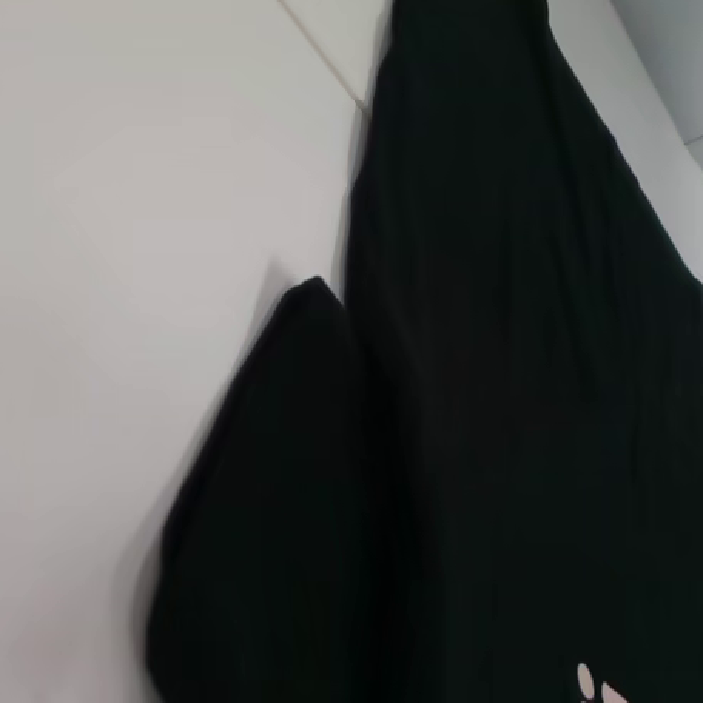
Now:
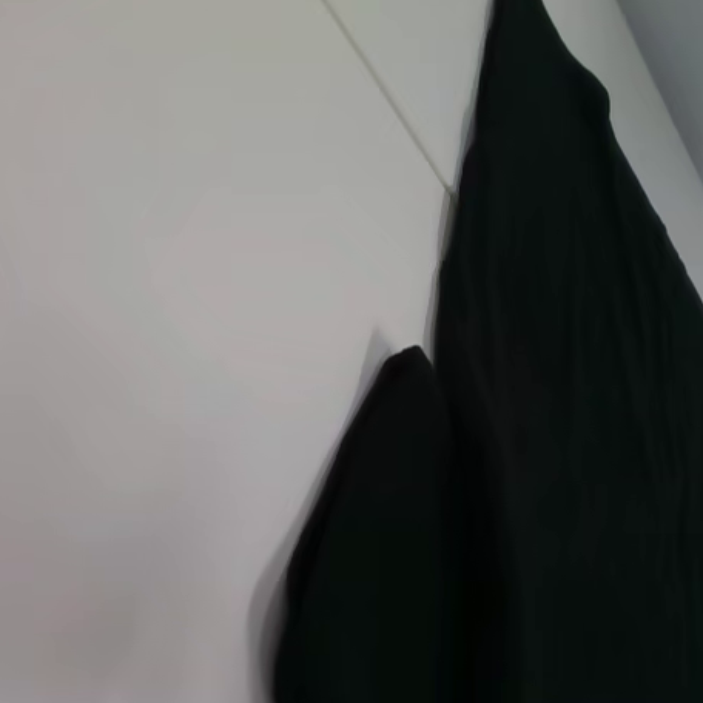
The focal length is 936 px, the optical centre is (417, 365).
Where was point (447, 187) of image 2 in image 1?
[359, 101]
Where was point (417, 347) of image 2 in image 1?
[319, 278]
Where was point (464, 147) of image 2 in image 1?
[380, 58]
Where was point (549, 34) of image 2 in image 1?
out of view
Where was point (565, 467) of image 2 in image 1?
[500, 395]
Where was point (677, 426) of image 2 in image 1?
[629, 345]
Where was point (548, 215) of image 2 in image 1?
[479, 129]
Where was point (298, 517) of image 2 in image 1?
[176, 468]
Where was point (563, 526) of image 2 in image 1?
[499, 456]
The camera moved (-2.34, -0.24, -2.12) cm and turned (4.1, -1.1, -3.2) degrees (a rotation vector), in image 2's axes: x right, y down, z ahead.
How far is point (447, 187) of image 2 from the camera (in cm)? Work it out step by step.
In image 1: (359, 101)
Lens distortion: small
Without the rotation = (359, 101) rotated by (-4.1, 1.1, 3.2) degrees = (391, 170)
Shift in x = 391 - 447 = -56 px
Pixels from centre = 391 - 417 = -26 px
Depth = (focal length * move right - pixels from centre * move ahead) / shift = (936 * (-2.34) - (-26) * (-2.12)) / (-56) = (-2190.24 - 55.12) / (-56) = -2245.36 / (-56) = 40.1 cm
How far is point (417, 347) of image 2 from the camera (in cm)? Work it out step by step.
In image 1: (319, 278)
Lens distortion: small
Without the rotation = (319, 278) rotated by (-4.1, 1.1, 3.2) degrees = (341, 340)
Shift in x = 341 - 417 = -76 px
Pixels from centre = 341 - 417 = -76 px
Depth = (focal length * move right - pixels from centre * move ahead) / shift = (936 * (-2.34) - (-76) * (-2.12)) / (-76) = (-2190.24 - 161.12) / (-76) = -2351.36 / (-76) = 30.9 cm
